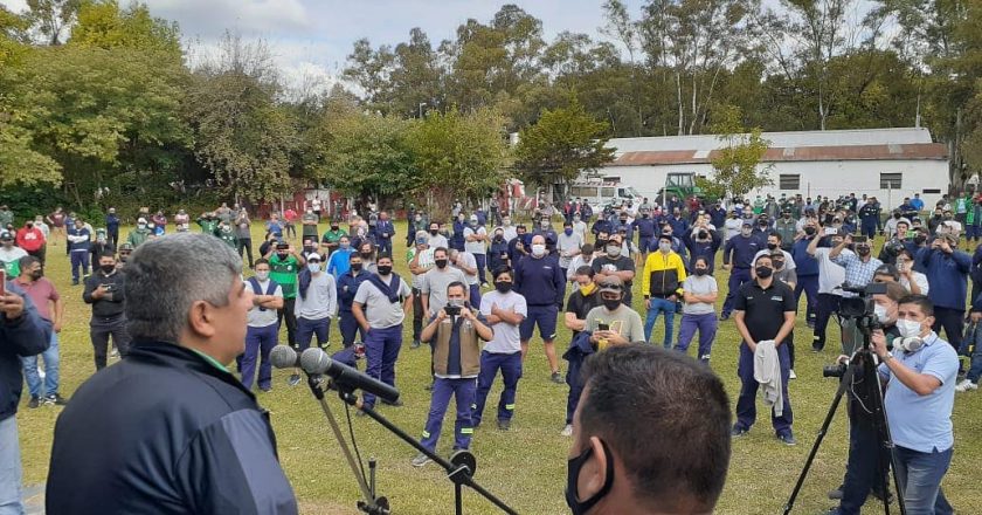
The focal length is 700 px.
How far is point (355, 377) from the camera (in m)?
2.691
